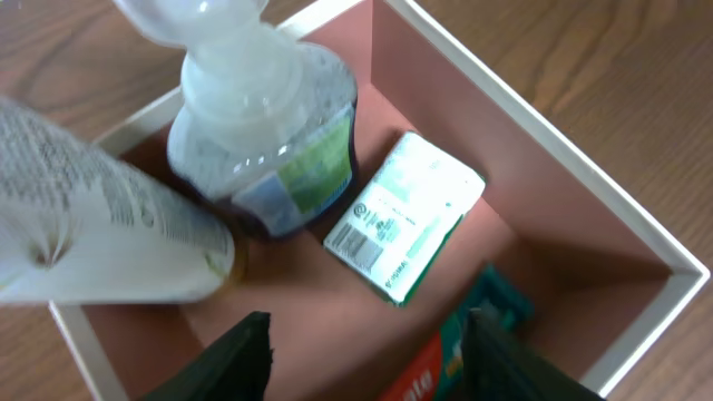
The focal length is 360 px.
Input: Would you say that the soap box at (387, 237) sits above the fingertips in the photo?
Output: yes
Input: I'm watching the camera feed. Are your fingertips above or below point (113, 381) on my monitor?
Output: above
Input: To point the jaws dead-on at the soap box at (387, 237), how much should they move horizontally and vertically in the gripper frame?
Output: right by 1.6 centimetres / down by 3.1 centimetres
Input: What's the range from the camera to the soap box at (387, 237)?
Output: 19.4 centimetres
